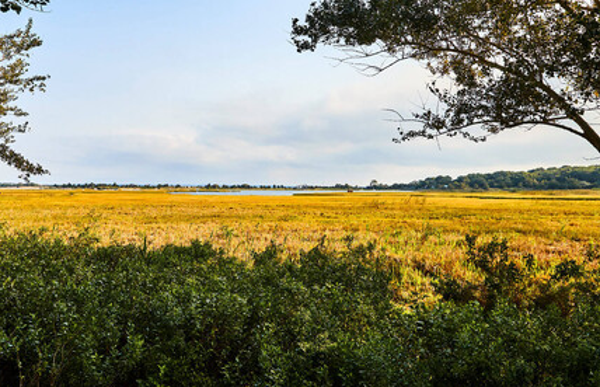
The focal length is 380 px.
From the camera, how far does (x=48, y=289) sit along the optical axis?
6202 mm

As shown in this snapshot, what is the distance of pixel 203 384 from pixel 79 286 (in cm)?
378

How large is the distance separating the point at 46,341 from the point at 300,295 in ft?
14.2

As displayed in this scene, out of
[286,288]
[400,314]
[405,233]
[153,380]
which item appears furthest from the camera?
[405,233]

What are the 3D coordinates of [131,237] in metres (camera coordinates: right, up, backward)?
(-9.71, -2.48, -21.22)

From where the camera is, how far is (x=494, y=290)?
37.2 feet

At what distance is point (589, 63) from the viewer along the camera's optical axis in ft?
22.7

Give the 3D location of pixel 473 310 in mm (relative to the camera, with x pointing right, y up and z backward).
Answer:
(2716, -1835, -6693)

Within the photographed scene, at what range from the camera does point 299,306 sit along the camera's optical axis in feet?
23.1

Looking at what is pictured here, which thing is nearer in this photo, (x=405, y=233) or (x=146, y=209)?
(x=405, y=233)

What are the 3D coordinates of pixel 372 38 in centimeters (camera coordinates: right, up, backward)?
(190, 421, -1027)

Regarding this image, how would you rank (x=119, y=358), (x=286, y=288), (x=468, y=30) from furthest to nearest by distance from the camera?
(x=468, y=30) > (x=286, y=288) > (x=119, y=358)

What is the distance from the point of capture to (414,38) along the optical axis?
10776mm

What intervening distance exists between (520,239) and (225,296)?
84.0 feet

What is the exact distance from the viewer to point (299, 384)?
4.51m

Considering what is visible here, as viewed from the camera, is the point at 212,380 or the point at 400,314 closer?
the point at 212,380

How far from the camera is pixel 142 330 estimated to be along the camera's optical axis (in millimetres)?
5658

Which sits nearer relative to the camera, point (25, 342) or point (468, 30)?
point (25, 342)

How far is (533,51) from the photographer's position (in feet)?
30.5

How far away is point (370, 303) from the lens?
26.8 feet

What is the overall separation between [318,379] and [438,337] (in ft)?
6.09

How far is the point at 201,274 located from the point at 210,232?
1665cm

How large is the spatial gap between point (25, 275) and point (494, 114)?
11.3 meters
